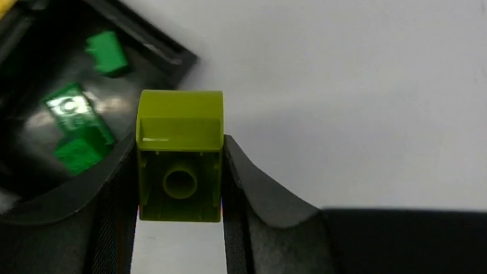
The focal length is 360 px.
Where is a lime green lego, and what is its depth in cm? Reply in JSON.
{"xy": [180, 126], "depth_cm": 12.5}
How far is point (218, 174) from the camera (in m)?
0.128
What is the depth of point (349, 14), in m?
0.354
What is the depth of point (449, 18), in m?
0.363
